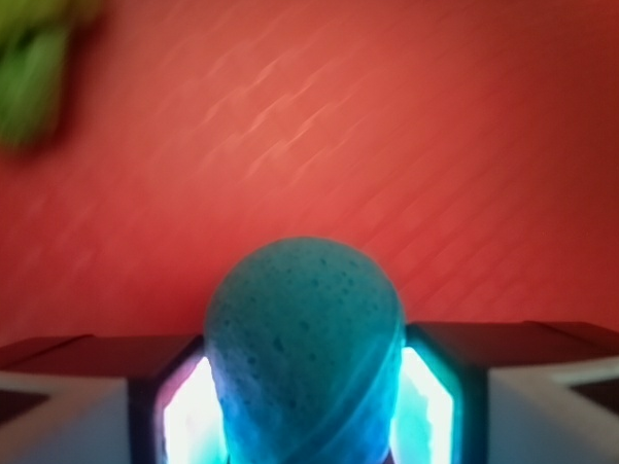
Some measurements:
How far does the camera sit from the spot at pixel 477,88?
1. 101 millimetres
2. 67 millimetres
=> 1
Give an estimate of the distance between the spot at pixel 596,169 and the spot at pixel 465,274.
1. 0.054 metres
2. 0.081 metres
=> 1
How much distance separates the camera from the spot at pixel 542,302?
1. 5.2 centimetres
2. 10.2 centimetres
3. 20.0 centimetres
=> 2
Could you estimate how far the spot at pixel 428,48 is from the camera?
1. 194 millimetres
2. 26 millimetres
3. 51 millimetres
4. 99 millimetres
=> 4
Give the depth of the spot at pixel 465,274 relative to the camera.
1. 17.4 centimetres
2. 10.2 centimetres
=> 2
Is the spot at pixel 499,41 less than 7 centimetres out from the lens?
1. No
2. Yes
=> 1
